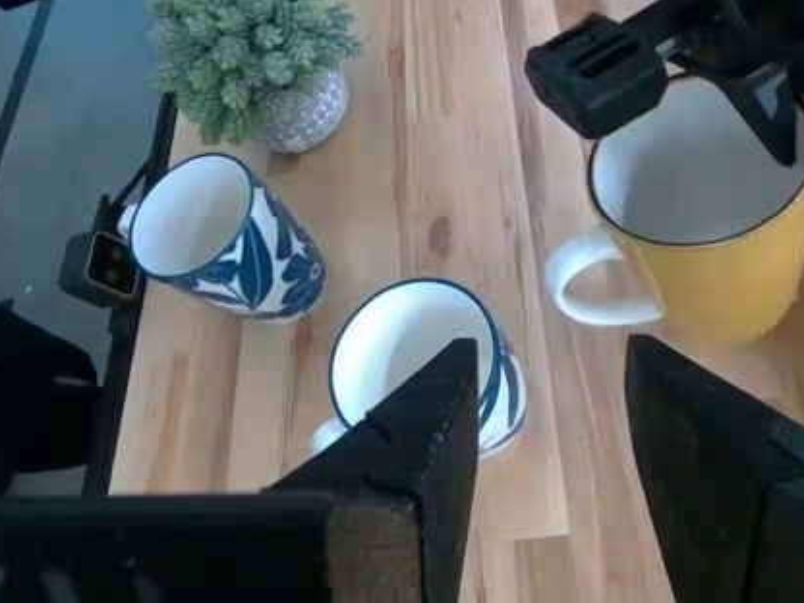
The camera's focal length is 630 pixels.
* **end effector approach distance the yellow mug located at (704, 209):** 191 mm
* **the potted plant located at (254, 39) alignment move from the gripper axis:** Left 175 mm, up 45 mm
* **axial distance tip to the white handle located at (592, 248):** 166 mm
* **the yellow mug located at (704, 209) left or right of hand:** Right
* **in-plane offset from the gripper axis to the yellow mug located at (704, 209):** Right 89 mm, down 28 mm
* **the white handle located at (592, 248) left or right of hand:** Right
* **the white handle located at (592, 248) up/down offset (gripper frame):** Down 39 mm
